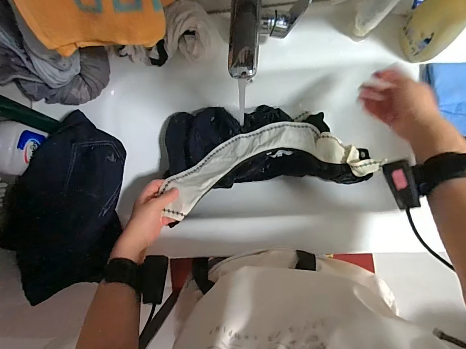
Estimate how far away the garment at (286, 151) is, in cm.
58.0
